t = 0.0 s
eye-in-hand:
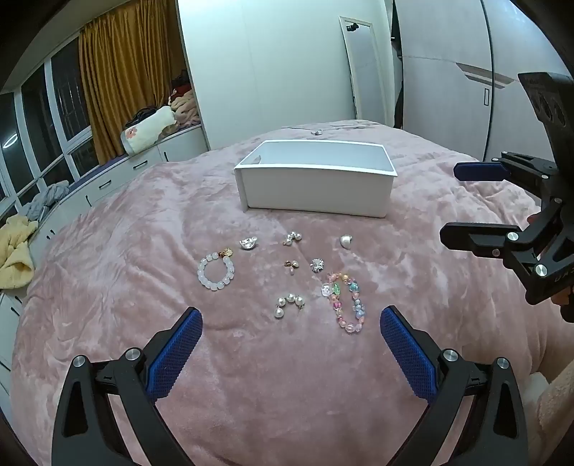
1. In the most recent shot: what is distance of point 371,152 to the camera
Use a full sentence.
The z-distance from the camera to point 371,152 is 45.4 cm.
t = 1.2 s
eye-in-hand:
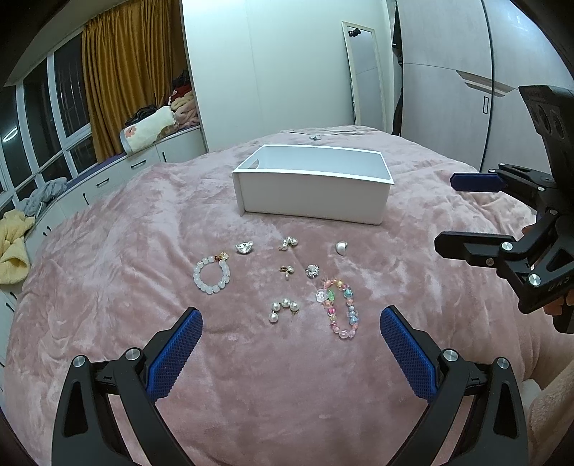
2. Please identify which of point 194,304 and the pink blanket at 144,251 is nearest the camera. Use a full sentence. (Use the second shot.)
Of the two, point 194,304 and the pink blanket at 144,251, the one nearest the camera is point 194,304.
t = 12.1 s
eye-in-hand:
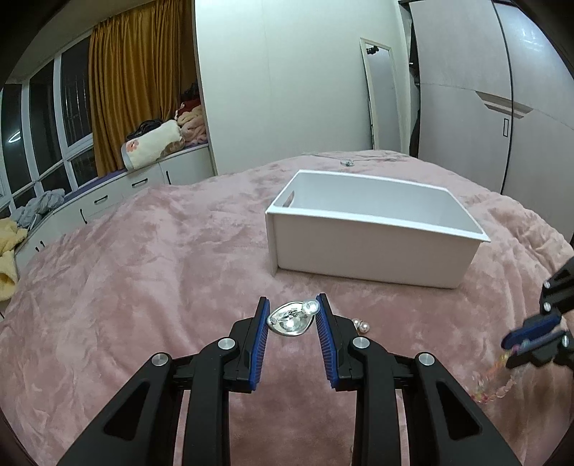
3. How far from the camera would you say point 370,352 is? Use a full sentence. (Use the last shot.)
The z-distance from the camera to point 370,352 is 7.2 cm.
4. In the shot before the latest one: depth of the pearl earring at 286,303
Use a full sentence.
Measured from the camera, the pearl earring at 286,303 is 27.1 cm away.
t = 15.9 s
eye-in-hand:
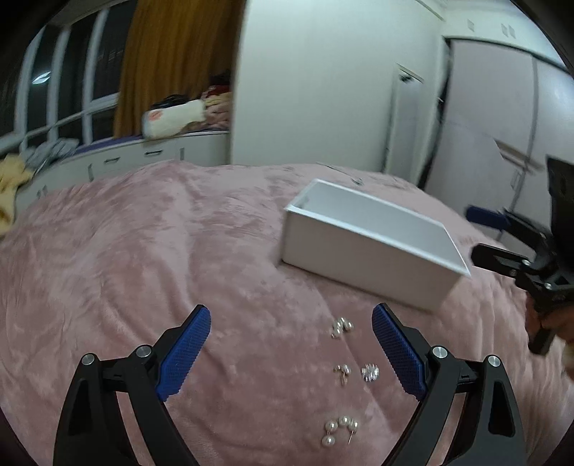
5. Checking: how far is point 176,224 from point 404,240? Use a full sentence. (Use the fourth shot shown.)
The straight-line distance between point 176,224 and point 404,240 is 44.3 cm.
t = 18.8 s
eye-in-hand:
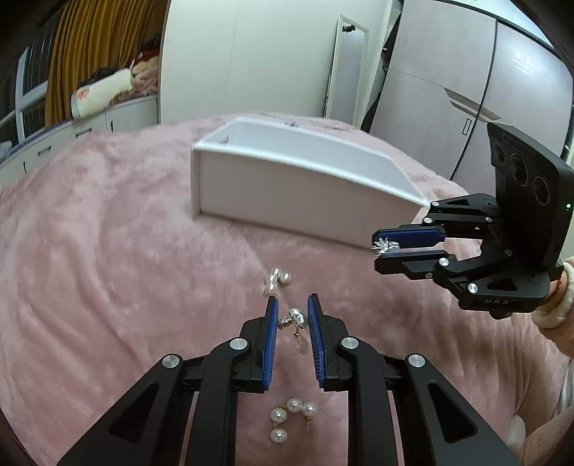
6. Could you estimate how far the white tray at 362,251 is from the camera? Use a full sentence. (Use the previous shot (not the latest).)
Along the camera's viewing axis, the white tray at 362,251 is 28.8 cm out.
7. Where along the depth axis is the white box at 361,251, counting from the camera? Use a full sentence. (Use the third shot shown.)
The camera's distance to the white box at 361,251 comes out to 26.1 cm.
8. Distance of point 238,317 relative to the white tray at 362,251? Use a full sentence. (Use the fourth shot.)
Measured point to point, the white tray at 362,251 and point 238,317 are 18.1 cm apart.
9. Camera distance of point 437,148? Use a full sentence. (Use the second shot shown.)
From where the picture was taken, point 437,148 is about 146.1 cm away.
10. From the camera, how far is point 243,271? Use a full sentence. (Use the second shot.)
Relative to the camera, point 243,271 sits at a depth of 31.7 cm.
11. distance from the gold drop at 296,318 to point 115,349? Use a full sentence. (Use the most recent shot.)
The Euclidean distance from the gold drop at 296,318 to point 115,349 measures 15.3 cm.
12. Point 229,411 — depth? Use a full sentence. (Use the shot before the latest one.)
From where the picture was taken, point 229,411 is about 15.5 cm away.
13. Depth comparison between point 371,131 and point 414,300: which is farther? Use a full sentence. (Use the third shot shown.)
Between point 371,131 and point 414,300, the one lying at greater depth is point 371,131.
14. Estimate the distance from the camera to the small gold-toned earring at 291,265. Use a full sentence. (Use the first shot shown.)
The small gold-toned earring at 291,265 lies at roughly 31.7 cm from the camera.
